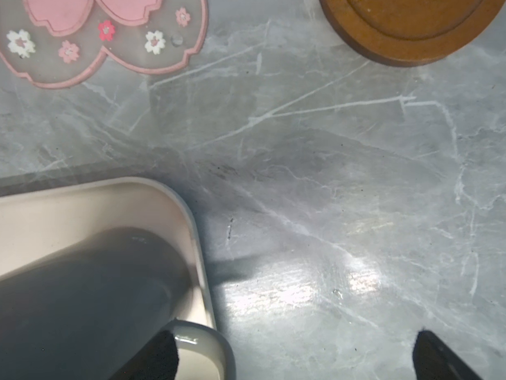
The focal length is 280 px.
> For the next grasp on the wooden coaster at x=408, y=4, shift left or shift right?
right
> Determine if the end effector, advanced 3 inches along its pointing direction, would still be short of the wooden coaster at x=408, y=4. Answer yes or no.
Yes.
